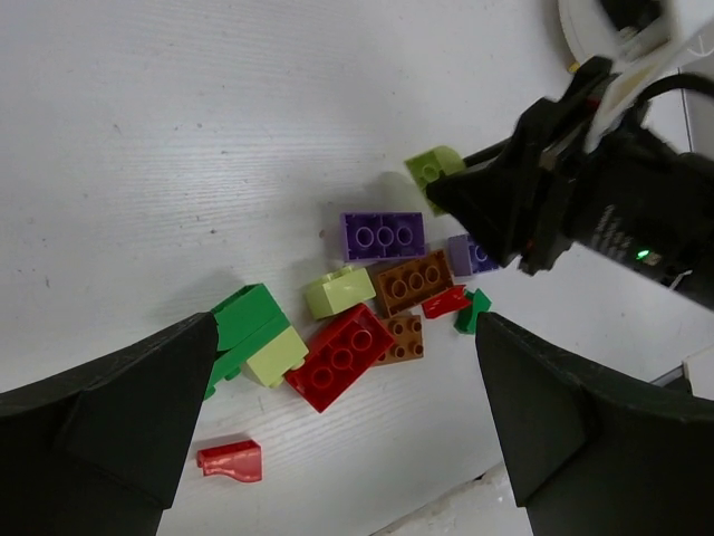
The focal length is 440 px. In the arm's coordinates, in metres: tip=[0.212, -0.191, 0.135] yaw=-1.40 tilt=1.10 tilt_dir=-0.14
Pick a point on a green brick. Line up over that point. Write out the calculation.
Green brick: at (338, 290)
Where the gripper would land: (257, 325)
Error right in the image ≈ 0.049 m
Error up in the image ≈ 0.020 m
Image right, in the arm's axes = (cos(yaw), sin(yaw)) = (cos(-1.40), sin(-1.40)) = (0.170, -0.985)
Image up, in the arm's axes = (-sin(yaw), cos(yaw)) = (0.985, 0.170)
Move = error right · image right + error up · image up = 0.049 · (0.170, -0.985) + 0.020 · (0.985, 0.170) = (0.028, -0.045) m
Target = tip + move = (0.212, -0.191) + (0.028, -0.045) = (0.240, -0.236) m
Length of the move = √(0.028² + (-0.045)²) = 0.053 m
Lined up to begin with (within 0.02 m)? 0.053 ≥ 0.02, so no
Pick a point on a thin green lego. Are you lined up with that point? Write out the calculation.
Thin green lego: at (466, 317)
Where the gripper would land: (257, 325)
Error right in the image ≈ 0.172 m
Error up in the image ≈ 0.006 m
Image right, in the arm's axes = (cos(yaw), sin(yaw)) = (cos(-1.40), sin(-1.40)) = (0.170, -0.985)
Image up, in the arm's axes = (-sin(yaw), cos(yaw)) = (0.985, 0.170)
Move = error right · image right + error up · image up = 0.172 · (0.170, -0.985) + 0.006 · (0.985, 0.170) = (0.035, -0.168) m
Target = tip + move = (0.212, -0.191) + (0.035, -0.168) = (0.247, -0.359) m
Length of the move = √(0.035² + (-0.168)²) = 0.172 m
Lined up (within 0.02 m)? 0.172 ≥ 0.02, so no
